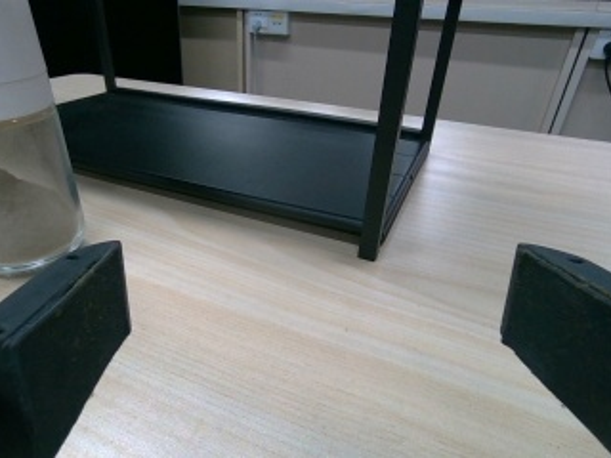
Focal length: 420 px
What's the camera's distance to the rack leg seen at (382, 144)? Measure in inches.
It's 9.5 in away.

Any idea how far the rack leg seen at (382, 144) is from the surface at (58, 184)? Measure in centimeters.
About 18.6 cm.

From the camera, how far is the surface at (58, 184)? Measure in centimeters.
About 22.5 cm.

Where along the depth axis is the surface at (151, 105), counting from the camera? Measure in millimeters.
Approximately 549 mm.

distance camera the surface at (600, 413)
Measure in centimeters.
It's 7.7 cm away.

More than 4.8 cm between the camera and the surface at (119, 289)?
yes

